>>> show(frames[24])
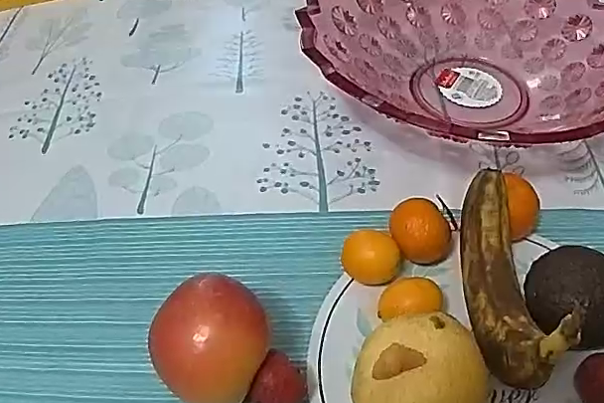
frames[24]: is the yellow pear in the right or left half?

right

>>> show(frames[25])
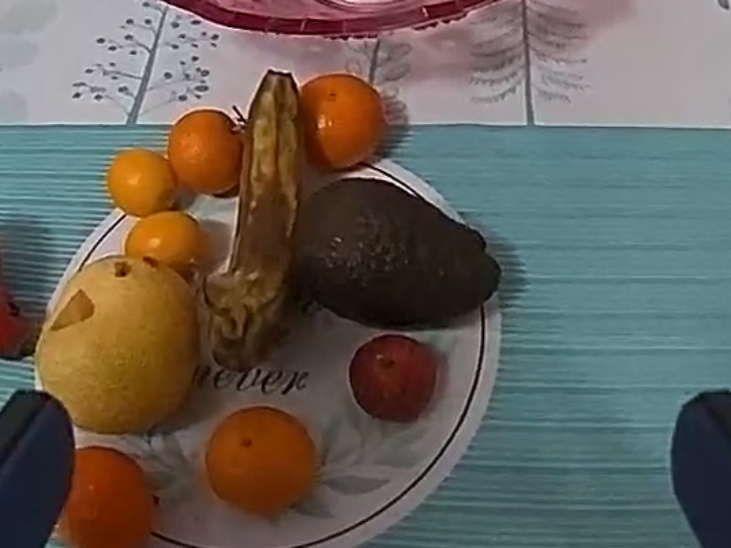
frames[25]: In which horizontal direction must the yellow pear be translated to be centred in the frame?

right

